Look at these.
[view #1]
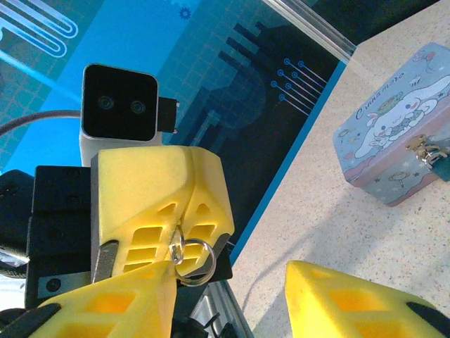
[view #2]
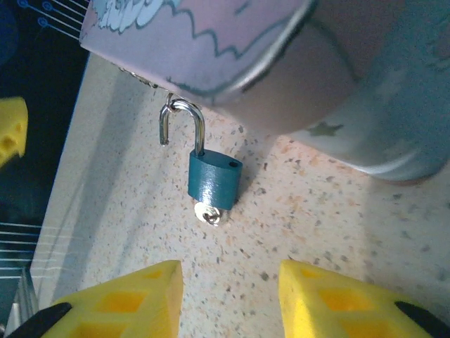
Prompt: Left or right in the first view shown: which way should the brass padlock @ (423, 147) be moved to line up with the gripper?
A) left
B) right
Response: A

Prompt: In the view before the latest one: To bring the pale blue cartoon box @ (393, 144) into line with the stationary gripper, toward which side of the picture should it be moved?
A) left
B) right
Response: A

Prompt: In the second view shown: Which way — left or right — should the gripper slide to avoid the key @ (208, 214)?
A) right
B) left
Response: A

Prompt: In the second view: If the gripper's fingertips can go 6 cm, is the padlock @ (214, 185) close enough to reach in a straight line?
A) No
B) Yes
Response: B

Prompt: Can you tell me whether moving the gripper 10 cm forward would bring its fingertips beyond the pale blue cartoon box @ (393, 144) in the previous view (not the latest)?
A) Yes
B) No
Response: B

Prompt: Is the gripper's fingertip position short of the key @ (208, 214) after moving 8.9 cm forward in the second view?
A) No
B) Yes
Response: A

